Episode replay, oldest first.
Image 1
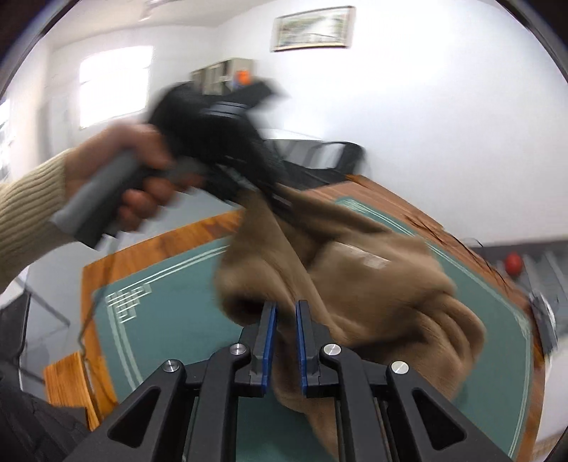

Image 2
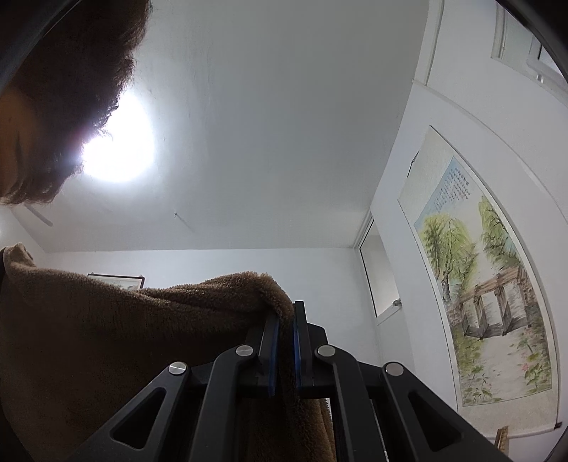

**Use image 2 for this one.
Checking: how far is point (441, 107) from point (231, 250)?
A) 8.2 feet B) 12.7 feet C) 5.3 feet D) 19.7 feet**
A

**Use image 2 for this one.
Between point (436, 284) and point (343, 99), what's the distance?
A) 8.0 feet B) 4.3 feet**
B

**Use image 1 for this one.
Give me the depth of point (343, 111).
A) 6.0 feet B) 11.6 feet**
A

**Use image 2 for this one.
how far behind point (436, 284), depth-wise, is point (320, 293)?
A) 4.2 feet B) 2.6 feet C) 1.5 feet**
A

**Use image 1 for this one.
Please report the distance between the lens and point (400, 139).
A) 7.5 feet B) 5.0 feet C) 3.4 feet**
B

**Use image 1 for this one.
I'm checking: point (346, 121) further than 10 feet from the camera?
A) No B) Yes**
A

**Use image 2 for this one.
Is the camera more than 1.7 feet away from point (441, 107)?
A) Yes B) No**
A

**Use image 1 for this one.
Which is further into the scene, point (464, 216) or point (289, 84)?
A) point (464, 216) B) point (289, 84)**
B

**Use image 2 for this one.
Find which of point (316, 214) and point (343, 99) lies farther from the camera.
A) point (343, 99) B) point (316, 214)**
B

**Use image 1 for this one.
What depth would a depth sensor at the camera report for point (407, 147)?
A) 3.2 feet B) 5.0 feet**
B

